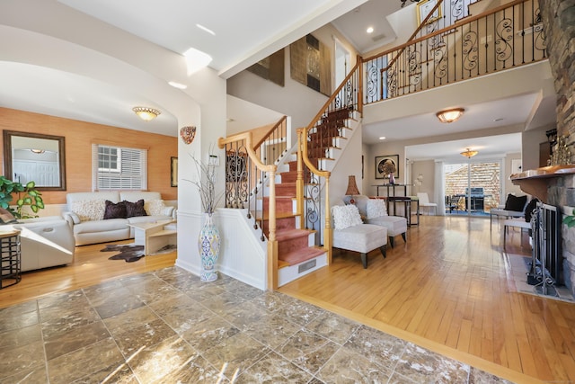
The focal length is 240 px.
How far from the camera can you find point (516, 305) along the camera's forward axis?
2.12m

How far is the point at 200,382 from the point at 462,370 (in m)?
1.48

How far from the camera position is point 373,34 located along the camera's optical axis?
638 centimetres

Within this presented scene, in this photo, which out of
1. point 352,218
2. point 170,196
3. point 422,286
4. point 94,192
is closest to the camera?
point 422,286

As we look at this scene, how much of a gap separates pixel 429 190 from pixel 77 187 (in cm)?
1156

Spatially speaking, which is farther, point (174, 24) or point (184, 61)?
point (184, 61)

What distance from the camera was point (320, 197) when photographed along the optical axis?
149 inches

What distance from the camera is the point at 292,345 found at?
5.22 feet

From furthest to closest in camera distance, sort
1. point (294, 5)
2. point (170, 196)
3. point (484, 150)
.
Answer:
point (484, 150)
point (170, 196)
point (294, 5)

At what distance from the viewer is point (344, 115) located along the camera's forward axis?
552cm

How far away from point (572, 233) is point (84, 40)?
486 centimetres

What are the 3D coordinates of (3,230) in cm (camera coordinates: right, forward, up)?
(-333, 275, -45)

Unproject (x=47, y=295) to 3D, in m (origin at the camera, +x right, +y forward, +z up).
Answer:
(-2.46, 2.41, -1.06)

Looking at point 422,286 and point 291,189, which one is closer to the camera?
point 422,286

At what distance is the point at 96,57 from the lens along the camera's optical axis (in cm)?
226

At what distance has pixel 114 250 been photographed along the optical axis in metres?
4.22

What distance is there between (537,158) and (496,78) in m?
2.66

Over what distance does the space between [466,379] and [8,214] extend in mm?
5494

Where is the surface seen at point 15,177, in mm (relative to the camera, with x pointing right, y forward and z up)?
(-5196, 4500, 275)

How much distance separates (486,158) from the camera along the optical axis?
8.95 metres

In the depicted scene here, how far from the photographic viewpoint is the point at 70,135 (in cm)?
507

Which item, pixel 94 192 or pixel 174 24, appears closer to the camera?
pixel 174 24

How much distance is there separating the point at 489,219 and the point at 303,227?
782 cm
